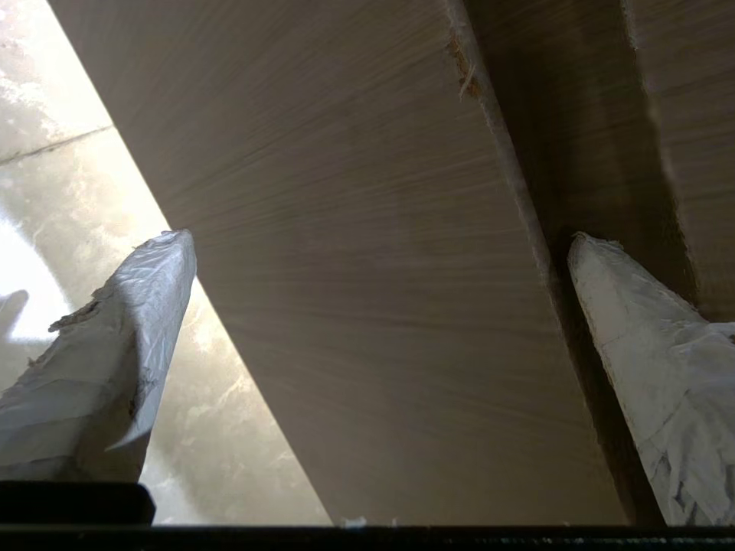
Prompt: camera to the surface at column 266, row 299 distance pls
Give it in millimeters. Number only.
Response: 231

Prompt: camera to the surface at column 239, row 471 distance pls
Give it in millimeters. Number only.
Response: 551

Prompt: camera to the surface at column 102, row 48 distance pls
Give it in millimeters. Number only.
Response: 242

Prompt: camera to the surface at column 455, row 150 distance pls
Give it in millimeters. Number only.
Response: 112

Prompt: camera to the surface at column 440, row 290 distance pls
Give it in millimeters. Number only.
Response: 139

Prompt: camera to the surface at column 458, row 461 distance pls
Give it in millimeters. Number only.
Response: 178

